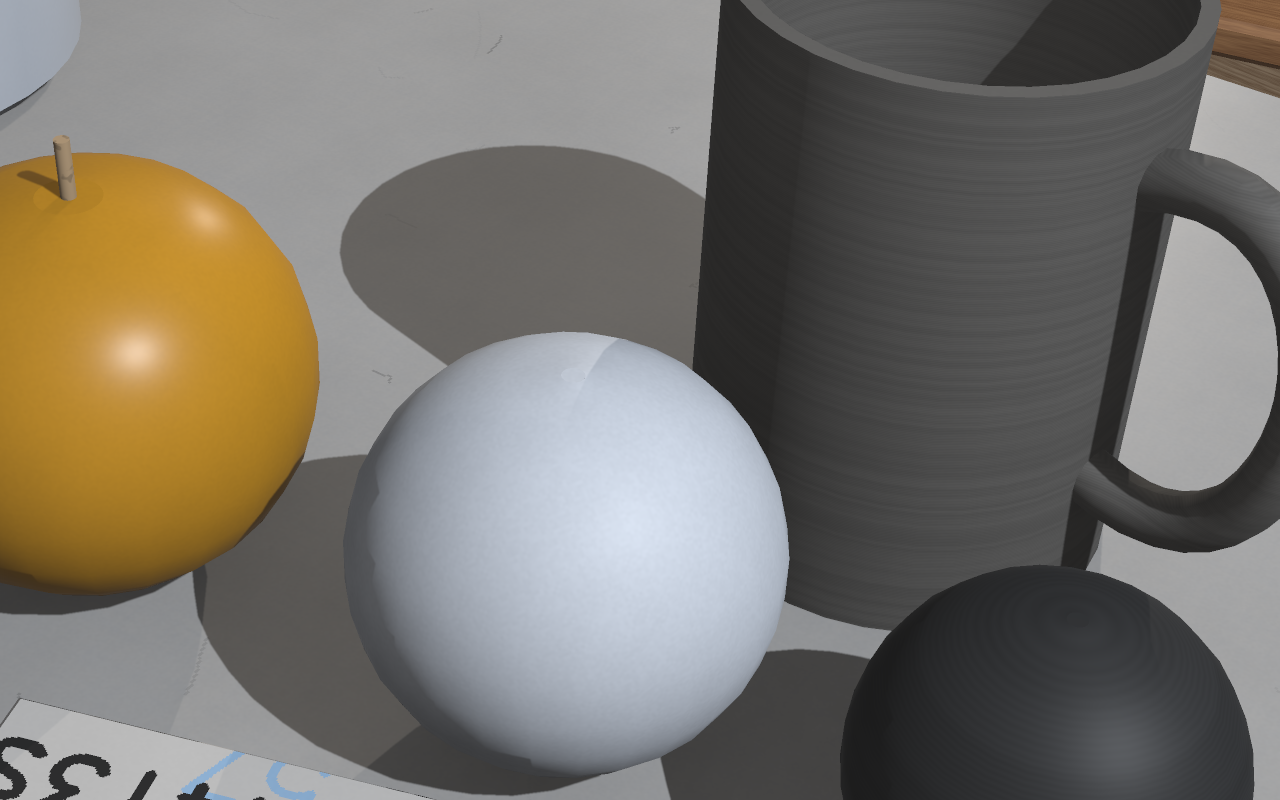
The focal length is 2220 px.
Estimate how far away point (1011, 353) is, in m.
0.34
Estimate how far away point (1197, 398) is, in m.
0.43
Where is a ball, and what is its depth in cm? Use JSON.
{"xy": [566, 554], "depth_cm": 30.0}
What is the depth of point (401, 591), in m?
0.31
